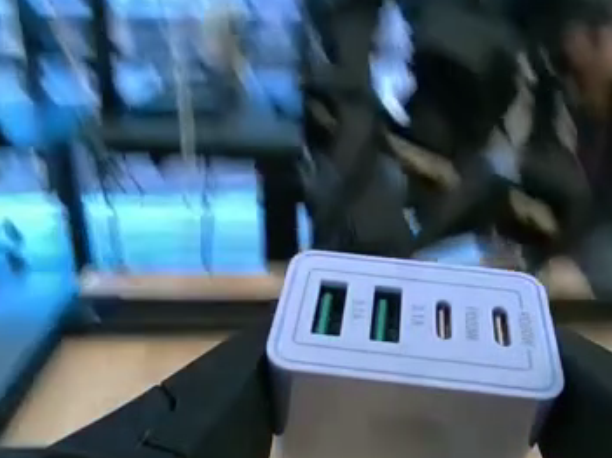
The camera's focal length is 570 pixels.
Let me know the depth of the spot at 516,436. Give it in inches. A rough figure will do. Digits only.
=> 3
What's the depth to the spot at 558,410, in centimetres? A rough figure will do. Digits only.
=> 8
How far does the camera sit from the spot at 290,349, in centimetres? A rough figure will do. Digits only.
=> 8
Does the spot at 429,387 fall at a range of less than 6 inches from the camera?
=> yes
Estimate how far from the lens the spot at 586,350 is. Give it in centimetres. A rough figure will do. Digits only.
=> 8
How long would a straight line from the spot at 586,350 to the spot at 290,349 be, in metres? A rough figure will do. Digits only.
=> 0.05
